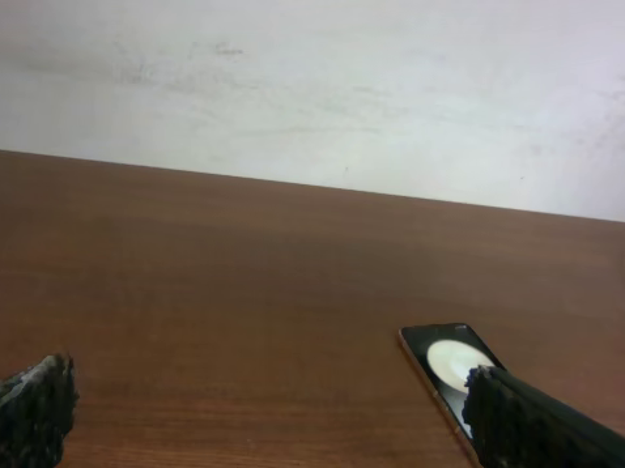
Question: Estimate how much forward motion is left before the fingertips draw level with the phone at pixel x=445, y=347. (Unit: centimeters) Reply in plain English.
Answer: About 20.9 cm.

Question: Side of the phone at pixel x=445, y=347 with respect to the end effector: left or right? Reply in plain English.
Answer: The answer is right.

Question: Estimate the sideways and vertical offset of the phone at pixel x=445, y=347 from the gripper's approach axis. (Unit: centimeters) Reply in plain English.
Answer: The gripper should go 14.0 cm right and 16.8 cm down.

